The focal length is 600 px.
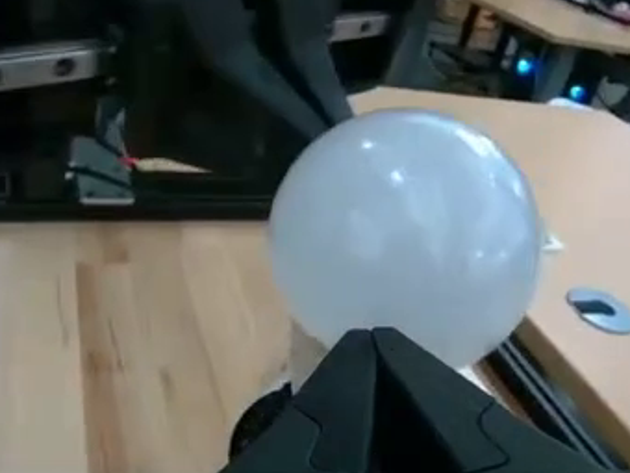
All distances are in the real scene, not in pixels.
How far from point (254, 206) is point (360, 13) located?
43.2cm

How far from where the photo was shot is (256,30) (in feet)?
0.57

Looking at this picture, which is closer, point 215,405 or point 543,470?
point 543,470

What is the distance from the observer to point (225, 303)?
0.52 meters

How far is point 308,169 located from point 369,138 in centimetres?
1.5

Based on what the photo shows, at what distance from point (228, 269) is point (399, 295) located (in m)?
0.45

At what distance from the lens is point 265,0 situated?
176mm

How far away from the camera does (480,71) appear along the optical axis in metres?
3.53

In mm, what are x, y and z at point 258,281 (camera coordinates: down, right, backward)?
(41, -52, -556)

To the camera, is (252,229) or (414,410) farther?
(252,229)

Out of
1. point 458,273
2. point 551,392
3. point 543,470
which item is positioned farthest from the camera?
point 551,392

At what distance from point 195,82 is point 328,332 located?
0.08 m

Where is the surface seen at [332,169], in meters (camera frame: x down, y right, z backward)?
(-0.014, 0.004, -0.126)

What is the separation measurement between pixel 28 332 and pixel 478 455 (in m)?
0.45

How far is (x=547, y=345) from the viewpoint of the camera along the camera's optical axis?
1.843ft

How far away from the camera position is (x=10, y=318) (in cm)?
45.5

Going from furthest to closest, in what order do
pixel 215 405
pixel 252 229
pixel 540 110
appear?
1. pixel 540 110
2. pixel 252 229
3. pixel 215 405

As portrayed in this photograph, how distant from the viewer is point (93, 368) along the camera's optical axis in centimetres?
42.9

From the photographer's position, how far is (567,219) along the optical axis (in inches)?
32.00

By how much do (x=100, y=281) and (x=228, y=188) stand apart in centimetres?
19.5

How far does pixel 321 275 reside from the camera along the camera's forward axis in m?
0.12

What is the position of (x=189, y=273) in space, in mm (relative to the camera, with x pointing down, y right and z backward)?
(33, -112, -546)
